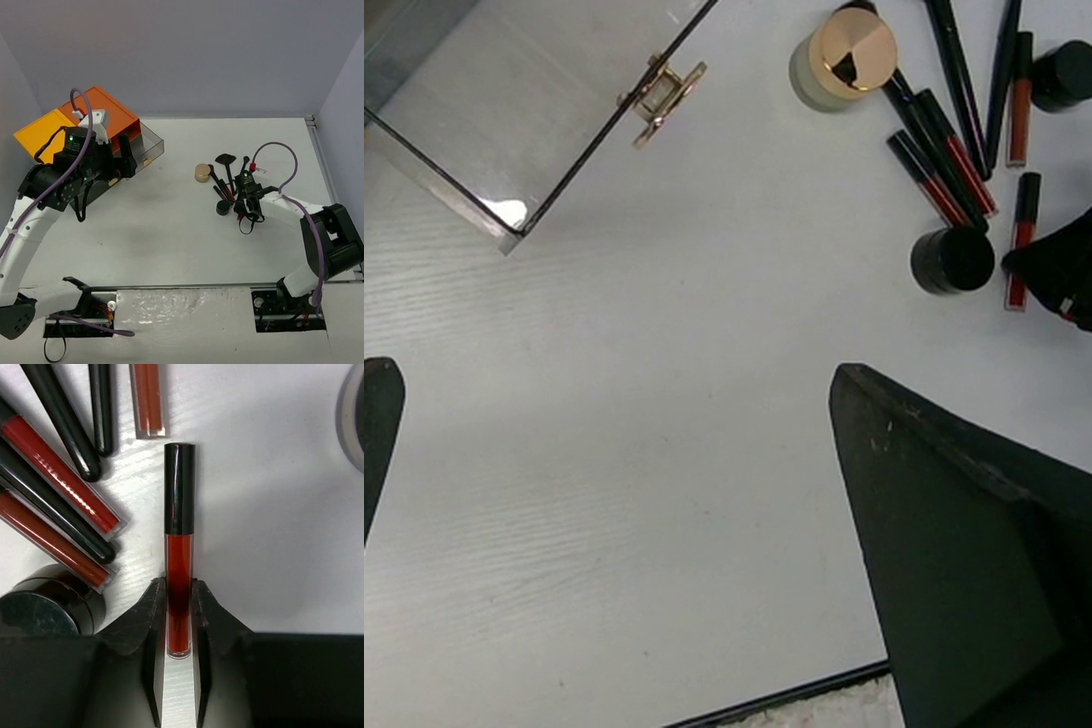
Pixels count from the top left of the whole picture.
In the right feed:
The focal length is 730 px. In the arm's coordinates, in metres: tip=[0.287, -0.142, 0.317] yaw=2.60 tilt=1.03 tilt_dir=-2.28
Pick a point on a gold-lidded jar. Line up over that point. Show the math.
Gold-lidded jar: pixel (846, 55)
Spot straight below the gripper: (500, 380)
Offset right in the image ≈ 0.205 m
Offset up in the image ≈ 0.204 m
Image right, in the arm's axes = (cos(yaw), sin(yaw)) = (cos(2.60), sin(2.60)) = (-0.857, 0.516)
Image up, in the arm's axes = (-sin(yaw), cos(yaw)) = (-0.516, -0.857)
Move = offset right × image right + offset up × image up = 0.205 × (-0.857, 0.516) + 0.204 × (-0.516, -0.857) = (-0.281, -0.069) m
Goal = tip + move = (0.287, -0.142) + (-0.281, -0.069) = (0.006, -0.211) m
Distance to move = √((-0.281)² + (-0.069)²) = 0.289 m
Lined up before moving (within 0.02 m)? 0.289 ≥ 0.02, so no
